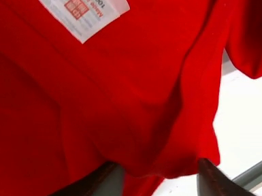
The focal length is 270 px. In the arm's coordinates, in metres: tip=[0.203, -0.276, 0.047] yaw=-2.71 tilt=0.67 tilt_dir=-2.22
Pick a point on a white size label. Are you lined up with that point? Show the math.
White size label: pixel (82, 2)
Going straight down, the gripper lands at: (159, 163)
Gap right in the image ≈ -0.020 m
Gap up in the image ≈ 0.081 m
Image right, in the arm's axes = (cos(yaw), sin(yaw)) = (cos(-2.71), sin(-2.71)) = (-0.908, -0.418)
Image up, in the arm's axes = (-sin(yaw), cos(yaw)) = (0.418, -0.908)
Move = gap right · image right + gap up · image up = -0.020 · (-0.908, -0.418) + 0.081 · (0.418, -0.908) = (0.052, -0.065) m
Goal = tip + move = (0.203, -0.276) + (0.052, -0.065) = (0.255, -0.341) m
Distance to move = √(0.052² + (-0.065)²) = 0.083 m
Lined up (within 0.02 m)? 0.083 ≥ 0.02, so no
